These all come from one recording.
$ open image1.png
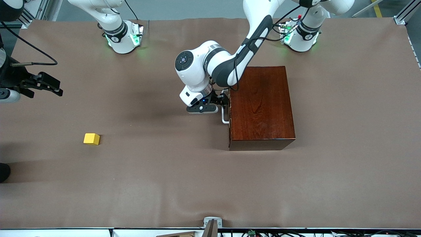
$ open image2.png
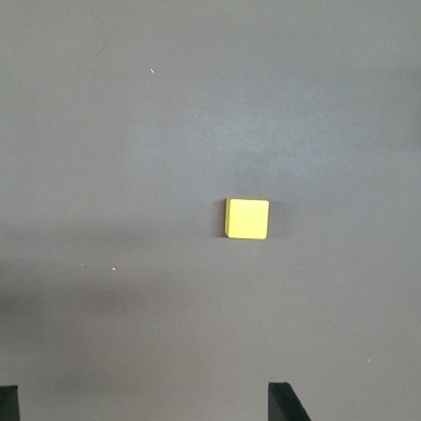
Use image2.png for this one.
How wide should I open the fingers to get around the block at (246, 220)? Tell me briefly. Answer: To fit around the block at (246, 220), the fingers should spread 2.2 inches.
